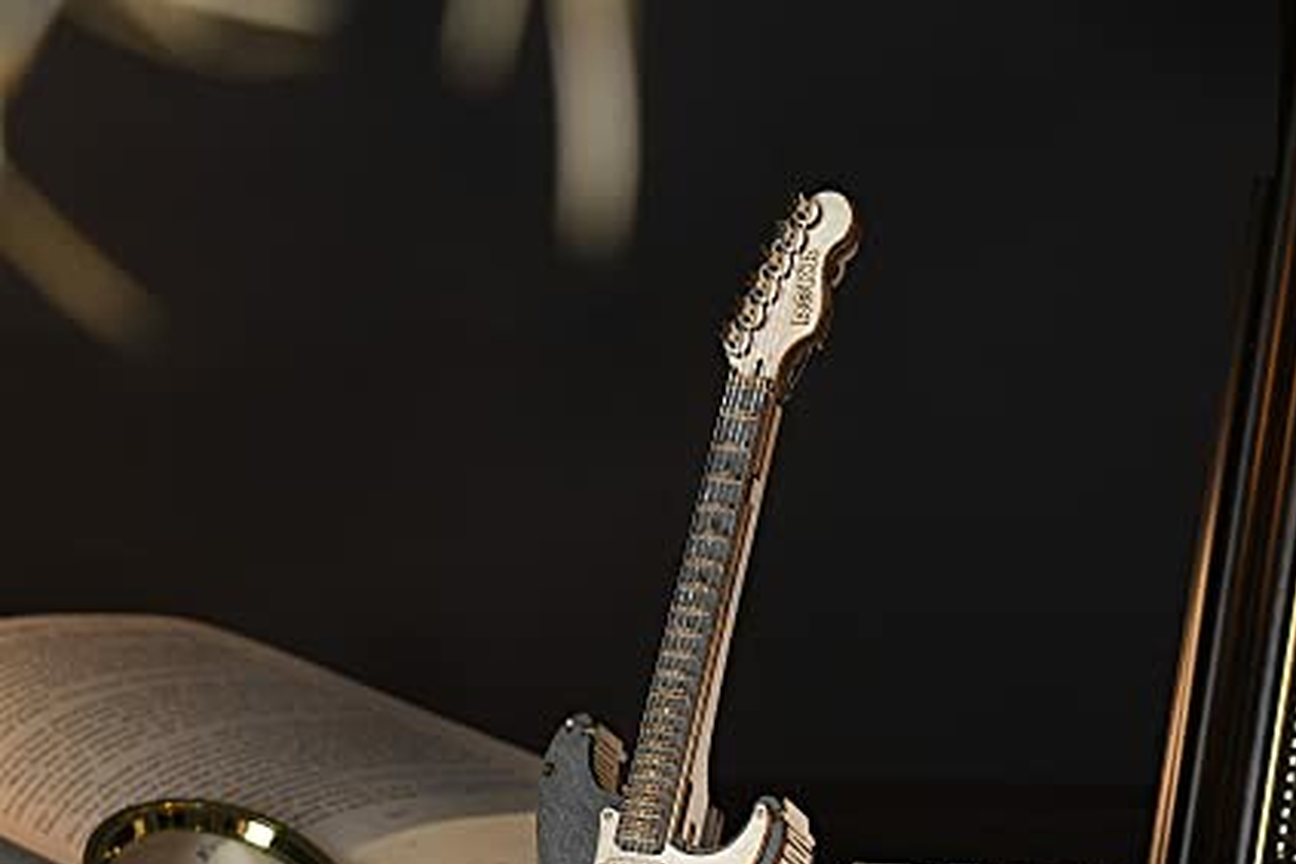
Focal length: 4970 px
object length the guitar neck: 9.4 cm
